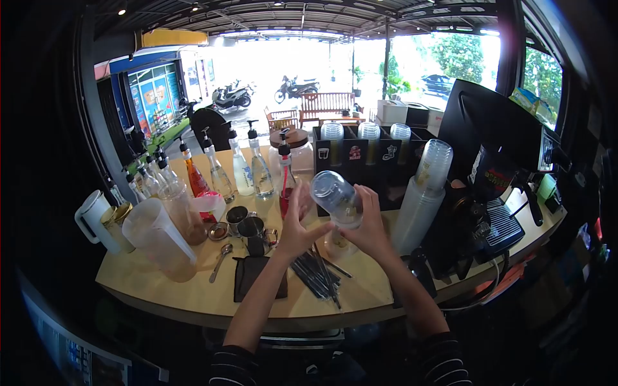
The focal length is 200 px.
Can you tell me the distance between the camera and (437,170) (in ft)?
1.138

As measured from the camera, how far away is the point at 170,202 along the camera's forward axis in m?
0.449

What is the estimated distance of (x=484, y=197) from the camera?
0.305 meters

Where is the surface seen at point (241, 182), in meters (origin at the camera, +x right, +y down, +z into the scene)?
(-0.255, -0.060, 0.670)

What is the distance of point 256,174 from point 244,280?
341 millimetres

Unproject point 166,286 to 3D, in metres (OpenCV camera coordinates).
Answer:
(-0.416, 0.249, 0.407)

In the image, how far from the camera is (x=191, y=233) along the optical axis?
0.552 metres

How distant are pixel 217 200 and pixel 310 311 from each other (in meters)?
0.447

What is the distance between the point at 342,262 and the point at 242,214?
1.056 ft

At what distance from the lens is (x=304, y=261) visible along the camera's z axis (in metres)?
0.490

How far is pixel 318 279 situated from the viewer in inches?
17.76

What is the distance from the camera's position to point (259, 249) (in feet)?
1.697

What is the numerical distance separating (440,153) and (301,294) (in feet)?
1.453

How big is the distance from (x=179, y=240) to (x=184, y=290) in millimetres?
178

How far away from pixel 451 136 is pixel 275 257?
623 mm

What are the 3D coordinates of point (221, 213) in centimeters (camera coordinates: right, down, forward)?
(-31.2, 4.8, 62.2)

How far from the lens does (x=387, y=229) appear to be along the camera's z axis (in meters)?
0.619

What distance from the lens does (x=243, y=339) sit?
267 mm
